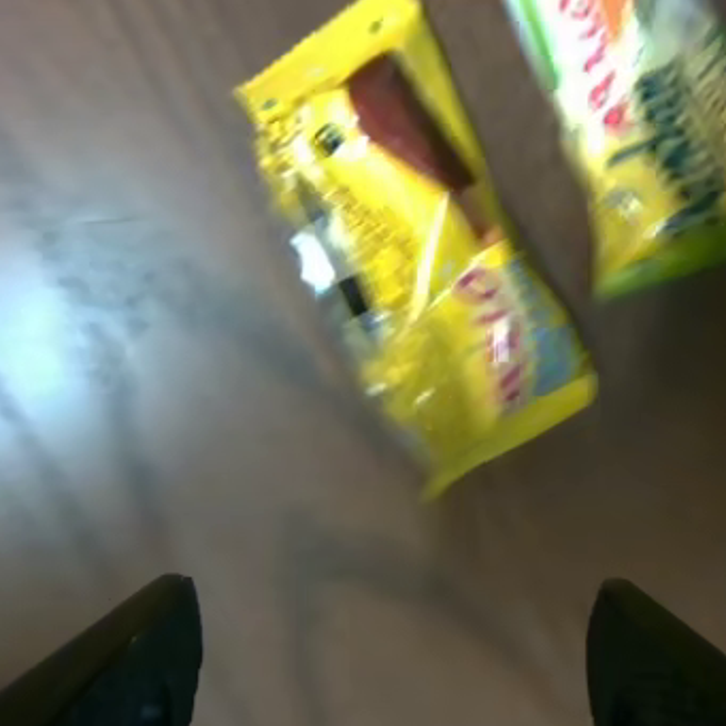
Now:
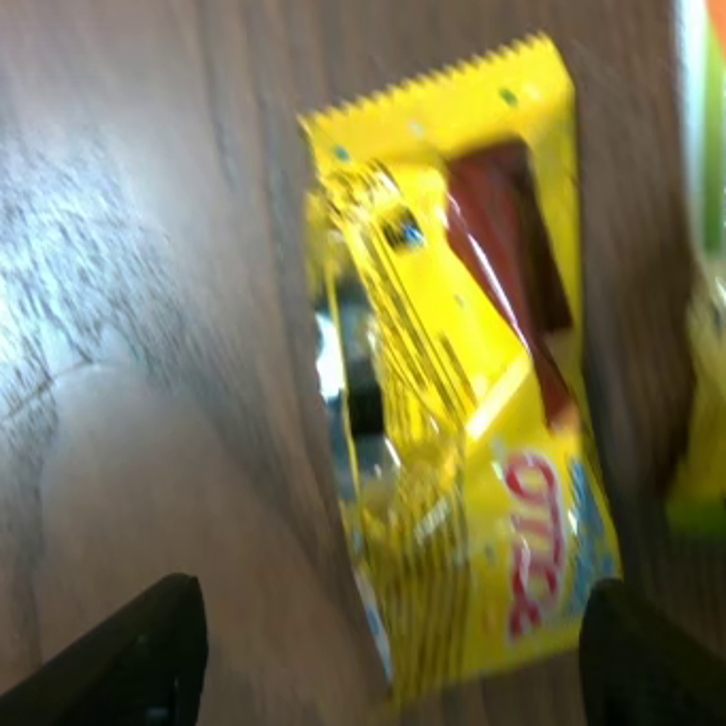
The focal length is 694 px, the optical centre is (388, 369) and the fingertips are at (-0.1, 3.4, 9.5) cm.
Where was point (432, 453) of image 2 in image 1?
[406, 298]
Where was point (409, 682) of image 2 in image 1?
[446, 466]
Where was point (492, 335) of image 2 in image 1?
[417, 192]
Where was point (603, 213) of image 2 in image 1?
[475, 87]
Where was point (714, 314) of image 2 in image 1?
[577, 131]
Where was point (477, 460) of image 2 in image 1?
[437, 288]
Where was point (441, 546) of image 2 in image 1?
[434, 359]
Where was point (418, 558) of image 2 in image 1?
[421, 377]
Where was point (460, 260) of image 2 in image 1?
[377, 149]
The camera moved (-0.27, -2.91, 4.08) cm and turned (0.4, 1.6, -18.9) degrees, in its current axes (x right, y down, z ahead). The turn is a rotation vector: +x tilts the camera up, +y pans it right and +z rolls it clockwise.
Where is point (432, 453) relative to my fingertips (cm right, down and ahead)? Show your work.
In image 1: (406, 298)
Lens distortion: small
With the camera's turn undone = (406, 298) rotated by (-0.4, -1.6, 18.9) degrees = (408, 309)
Shift in y = 309 − 453 = -144 px
Pixels from centre = 309 − 369 = -60 px
Depth = (focal length × move down − pixels from centre × move ahead) ÷ shift = (694 × (-2.91) − (-60) × 4.08) ÷ (-144) = (-2019.54 − (-244.8)) ÷ (-144) = -1774.74 ÷ (-144) = 12.3 cm
Right of the camera = (x − centre x) × depth ÷ focal length = (432 − 388) × 12.3 ÷ 694 = 0.8 cm
Down from the camera = (y − centre y) × depth ÷ focal length = (453 − 369) × 12.3 ÷ 694 = 1.5 cm
Offset = (right, down, depth) − fingertips = (0.8, 1.5, 12.3) − (-0.1, 3.4, 9.5) = (0.9, -1.9, 2.8) cm
Is that point where the fingertips would close? no
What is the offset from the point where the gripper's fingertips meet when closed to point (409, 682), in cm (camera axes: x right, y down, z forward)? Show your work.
In image 1: (446, 466)
Lens distortion: small
With the camera's turn undone = (446, 466) rotated by (-0.4, -1.6, 18.9) degrees = (392, 481)
Shift in y = 481 − 682 = -201 px
Pixels from centre = 481 − 369 = 112 px
Depth = (focal length × move down − pixels from centre × move ahead) ÷ shift = (694 × (-2.91) − 112 × 4.08) ÷ (-201) = (-2019.54 − 456.96) ÷ (-201) = -2476.5 ÷ (-201) = 12.3 cm
Right of the camera = (x − centre x) × depth ÷ focal length = (409 − 388) × 12.3 ÷ 694 = 0.4 cm
Down from the camera = (y − centre y) × depth ÷ focal length = (682 − 369) × 12.3 ÷ 694 = 5.5 cm
Offset = (right, down, depth) − fingertips = (0.4, 5.5, 12.3) − (-0.1, 3.4, 9.5) = (0.5, 2.1, 2.8) cm
Is that point where the fingertips would close? no
